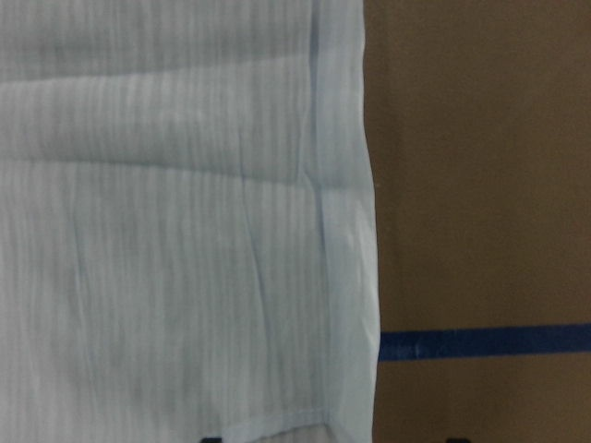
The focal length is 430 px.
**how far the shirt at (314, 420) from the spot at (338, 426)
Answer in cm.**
0.9

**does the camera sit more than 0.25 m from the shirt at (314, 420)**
no

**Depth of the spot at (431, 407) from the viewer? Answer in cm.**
14.8

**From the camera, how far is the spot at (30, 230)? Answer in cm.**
14.6

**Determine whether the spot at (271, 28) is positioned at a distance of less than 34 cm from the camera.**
yes

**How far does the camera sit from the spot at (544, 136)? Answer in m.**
0.147

